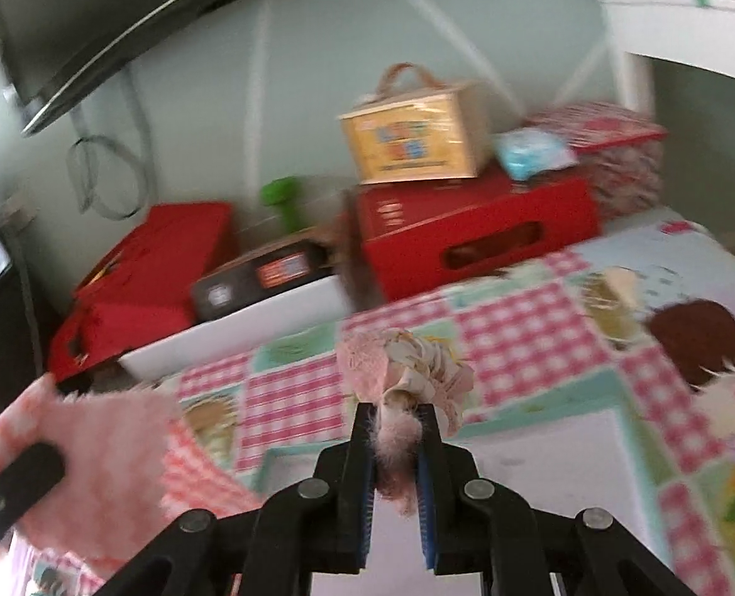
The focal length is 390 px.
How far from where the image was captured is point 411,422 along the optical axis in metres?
0.108

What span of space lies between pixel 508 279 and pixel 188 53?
2.199 feet

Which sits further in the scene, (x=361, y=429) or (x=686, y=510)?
(x=686, y=510)

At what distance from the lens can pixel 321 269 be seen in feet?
1.623

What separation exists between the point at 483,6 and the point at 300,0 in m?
0.318

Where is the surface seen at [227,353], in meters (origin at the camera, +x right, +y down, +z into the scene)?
(-0.202, 0.079, 0.530)

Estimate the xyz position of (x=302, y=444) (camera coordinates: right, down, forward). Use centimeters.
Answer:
(-5.5, 12.1, 30.0)

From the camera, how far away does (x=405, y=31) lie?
553 millimetres

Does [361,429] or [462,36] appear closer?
[361,429]

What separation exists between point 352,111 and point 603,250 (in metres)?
0.418

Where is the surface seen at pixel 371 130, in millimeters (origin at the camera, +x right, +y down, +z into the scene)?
(3, -261, 563)

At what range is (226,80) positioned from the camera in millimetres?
594

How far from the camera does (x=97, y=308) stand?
512 mm

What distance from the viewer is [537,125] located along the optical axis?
22.37 inches

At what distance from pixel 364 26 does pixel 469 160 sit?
1.042 feet

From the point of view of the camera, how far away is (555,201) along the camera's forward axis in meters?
0.471

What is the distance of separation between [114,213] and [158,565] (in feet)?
2.900

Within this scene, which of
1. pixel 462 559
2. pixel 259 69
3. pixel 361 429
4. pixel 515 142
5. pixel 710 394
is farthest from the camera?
pixel 259 69

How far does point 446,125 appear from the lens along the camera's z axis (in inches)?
19.29

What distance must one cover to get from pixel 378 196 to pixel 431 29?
1.066 feet

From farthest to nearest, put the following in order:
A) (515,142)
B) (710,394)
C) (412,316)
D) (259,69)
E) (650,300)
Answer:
(259,69) > (515,142) > (412,316) > (650,300) > (710,394)

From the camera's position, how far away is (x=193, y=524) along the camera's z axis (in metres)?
0.066
